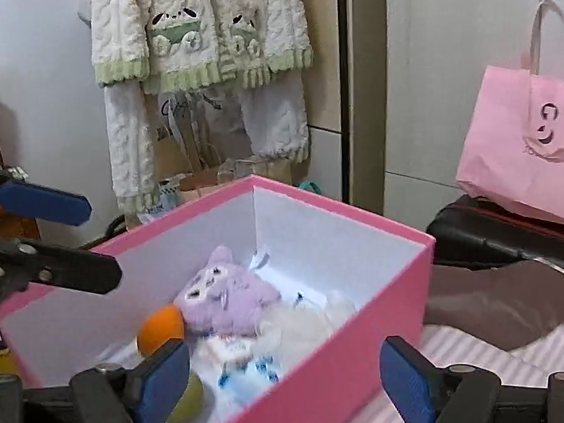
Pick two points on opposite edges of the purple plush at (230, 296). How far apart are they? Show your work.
True span ≈ 7.6 cm
Endpoints: (197, 337), (251, 271)
Span in the image = √((251 − 197)² + (337 − 271)²) = 85 px
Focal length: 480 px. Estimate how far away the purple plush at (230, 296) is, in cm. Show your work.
Distance = focal length × true span / span in the image = 480 × 7.6 / 85 = 42.9 cm
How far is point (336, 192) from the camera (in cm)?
146.5
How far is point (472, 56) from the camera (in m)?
0.907
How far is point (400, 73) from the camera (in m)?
1.035
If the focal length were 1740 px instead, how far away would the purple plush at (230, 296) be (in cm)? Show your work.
Distance = focal length × true span / span in the image = 1740 × 7.6 / 85 = 155.6 cm
